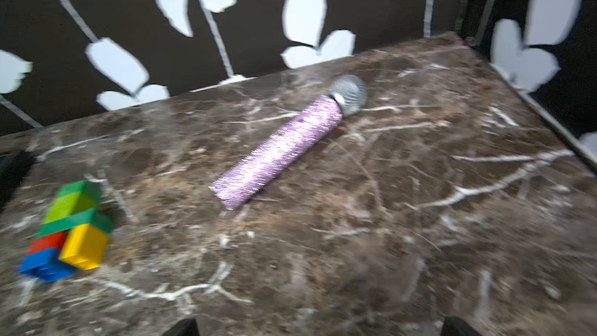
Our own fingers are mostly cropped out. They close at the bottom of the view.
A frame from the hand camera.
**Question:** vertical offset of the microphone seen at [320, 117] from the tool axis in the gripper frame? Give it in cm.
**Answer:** In the gripper's frame, the vertical correction needed to align with the microphone seen at [320, 117] is 2.6 centimetres up.

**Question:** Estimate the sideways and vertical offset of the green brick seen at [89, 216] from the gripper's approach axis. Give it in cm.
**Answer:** To center the green brick seen at [89, 216] on the tool axis, the gripper moves 27.1 centimetres left and 6.7 centimetres down.

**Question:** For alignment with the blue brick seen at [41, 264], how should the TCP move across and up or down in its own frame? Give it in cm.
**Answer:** The in-plane displacement from the gripper axis to the blue brick seen at [41, 264] amounts to 29.5 centimetres left and 9.4 centimetres down.

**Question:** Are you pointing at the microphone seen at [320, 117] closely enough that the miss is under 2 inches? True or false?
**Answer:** True

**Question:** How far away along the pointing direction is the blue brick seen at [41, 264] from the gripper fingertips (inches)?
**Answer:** Ignoring sideways offset, the blue brick seen at [41, 264] is ahead of the fingertips along the tool axis by 5.3 inches.

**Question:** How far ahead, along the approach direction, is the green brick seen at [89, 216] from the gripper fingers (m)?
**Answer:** Projected onto the approach axis, the distance from the fingertips to the green brick seen at [89, 216] comes to 0.181 metres.

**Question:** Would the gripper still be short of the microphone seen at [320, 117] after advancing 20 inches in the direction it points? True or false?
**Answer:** False

